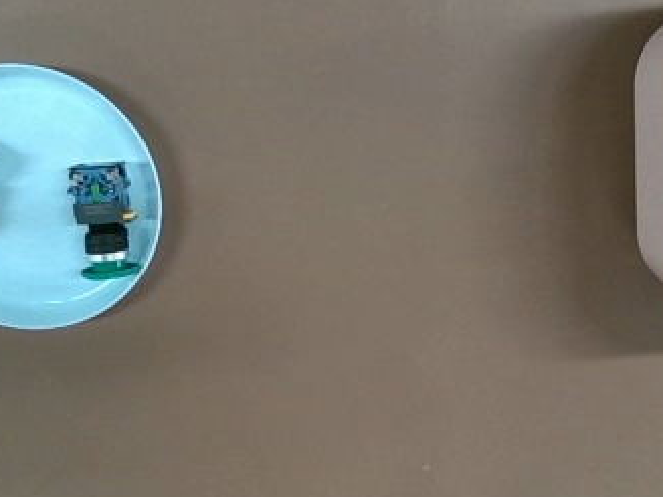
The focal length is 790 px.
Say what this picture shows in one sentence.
A small component with a green end lies on a light blue plate on a brown surface, with part of a pale pinkish object at the right edge.

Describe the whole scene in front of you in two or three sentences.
A plain brown surface fills most of the view. On the left, a light blue round plate, partly cut off by the edge of the picture, holds a small part with a blue body, a black and silver middle and a green end. On the right, a pale pinkish object with rounded corners is only partly in view.

How far from the camera would you say the surface at (385,473) is in cm?
61.5

What's the depth of the blue plate @ (15,277) in this frame in cm?
56.7

Can you tell how far the green-capped component @ (104,213) is from the camera in cm?
52.9

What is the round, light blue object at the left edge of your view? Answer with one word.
Plate

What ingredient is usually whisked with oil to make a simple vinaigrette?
Vinegar

